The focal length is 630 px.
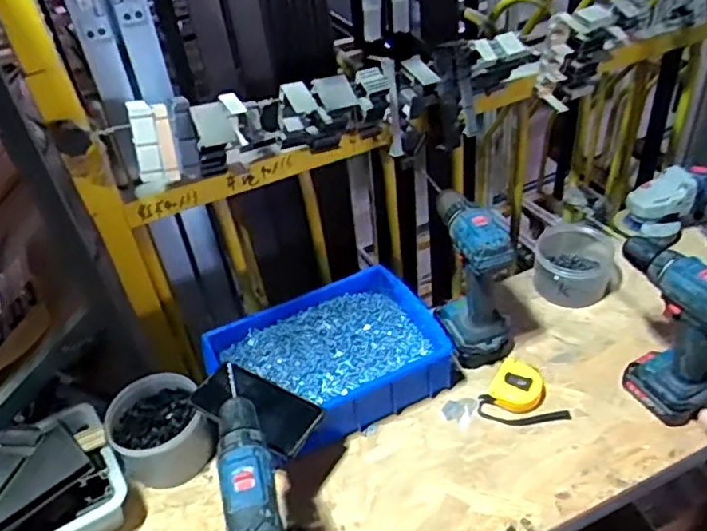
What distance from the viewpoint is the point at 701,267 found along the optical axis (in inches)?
27.12

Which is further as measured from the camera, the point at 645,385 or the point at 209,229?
the point at 209,229

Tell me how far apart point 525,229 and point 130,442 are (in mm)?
1748

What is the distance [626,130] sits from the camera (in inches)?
86.95

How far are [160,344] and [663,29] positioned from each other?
0.999m

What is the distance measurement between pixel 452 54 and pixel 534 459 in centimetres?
57.9

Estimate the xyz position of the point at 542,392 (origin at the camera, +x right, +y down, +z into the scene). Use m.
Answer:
(0.246, 0.166, 0.811)

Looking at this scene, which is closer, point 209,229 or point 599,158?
point 209,229

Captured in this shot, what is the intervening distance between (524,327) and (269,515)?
52.3cm

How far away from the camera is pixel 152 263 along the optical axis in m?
0.937

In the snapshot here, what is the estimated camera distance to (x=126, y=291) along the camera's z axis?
0.936 meters

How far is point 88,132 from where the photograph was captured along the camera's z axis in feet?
2.451

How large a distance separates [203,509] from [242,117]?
495 mm

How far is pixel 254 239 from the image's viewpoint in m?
1.008

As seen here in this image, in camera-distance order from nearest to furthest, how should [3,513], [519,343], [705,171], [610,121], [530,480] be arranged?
[3,513], [530,480], [519,343], [705,171], [610,121]

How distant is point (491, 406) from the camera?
82.1 cm

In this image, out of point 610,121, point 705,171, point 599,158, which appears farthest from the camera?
point 599,158

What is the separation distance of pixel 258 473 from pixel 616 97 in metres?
1.875

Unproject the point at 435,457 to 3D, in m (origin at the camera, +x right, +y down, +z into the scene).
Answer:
(0.103, 0.241, 0.784)

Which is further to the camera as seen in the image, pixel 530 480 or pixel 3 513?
pixel 530 480

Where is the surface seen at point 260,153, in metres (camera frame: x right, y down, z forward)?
(-0.136, -0.163, 0.918)

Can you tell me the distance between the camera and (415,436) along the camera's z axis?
808mm

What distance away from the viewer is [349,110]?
0.838 metres
